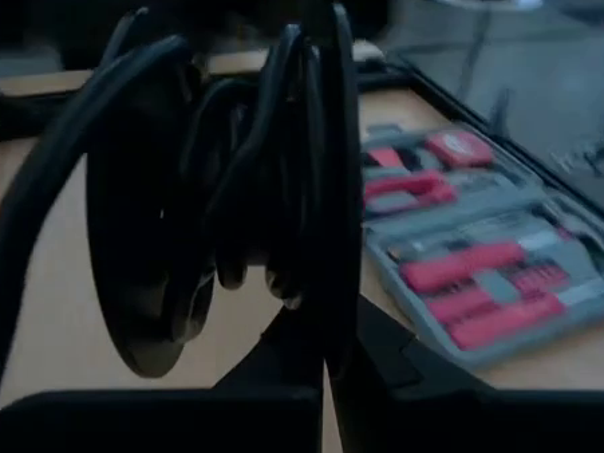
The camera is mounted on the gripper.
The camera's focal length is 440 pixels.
Q: For point (62,414) and point (595,385), whose distance to the camera is larger?
A: point (595,385)
Q: Which of point (521,48) and point (500,193) is at the greater distance from the camera?
A: point (521,48)
Q: Which is nearest the camera out of point (347,138) and point (457,26)?
A: point (347,138)
Q: What's the camera depth reading for point (87,366)? Roughly is fine.
A: 28 centimetres
